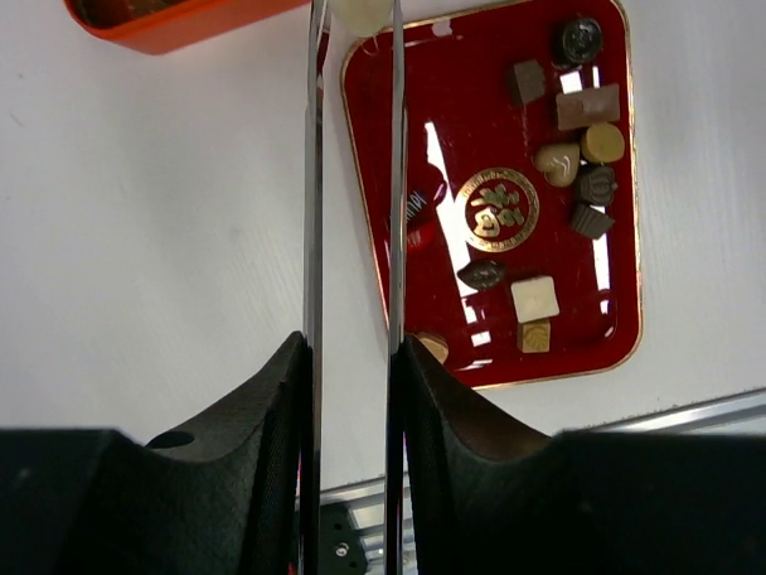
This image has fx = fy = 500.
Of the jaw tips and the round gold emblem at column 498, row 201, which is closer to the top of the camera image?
the round gold emblem at column 498, row 201
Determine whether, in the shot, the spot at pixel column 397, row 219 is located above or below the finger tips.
above
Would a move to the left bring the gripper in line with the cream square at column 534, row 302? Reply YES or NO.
NO
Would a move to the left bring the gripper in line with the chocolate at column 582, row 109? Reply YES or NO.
NO
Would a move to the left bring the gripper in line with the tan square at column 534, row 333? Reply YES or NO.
NO
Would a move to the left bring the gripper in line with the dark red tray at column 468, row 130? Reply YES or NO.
NO
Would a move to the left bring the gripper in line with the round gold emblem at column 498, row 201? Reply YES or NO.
NO
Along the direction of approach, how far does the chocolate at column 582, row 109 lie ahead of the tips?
~18.4 centimeters
